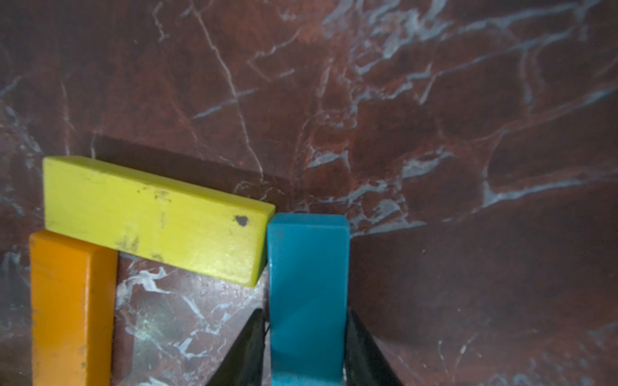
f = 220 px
To grasp the yellow building block at (191, 227), the jaws have to slide left.
In camera coordinates, the teal-blue block at (307, 240) has a depth of 0.08 m.
For the TCP to aim directly at the teal-blue block at (307, 240), the required in-plane correction is 0.00 m to the right and 0.04 m up.
In the gripper's camera frame, the direction toward the yellow building block at (191, 227) is up.
